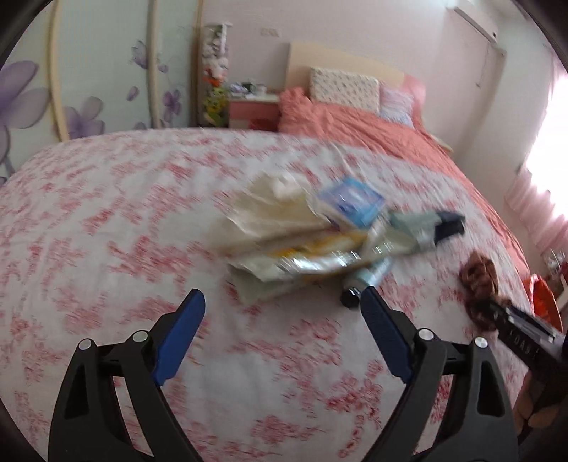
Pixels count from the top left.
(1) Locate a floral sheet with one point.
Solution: (x=107, y=220)
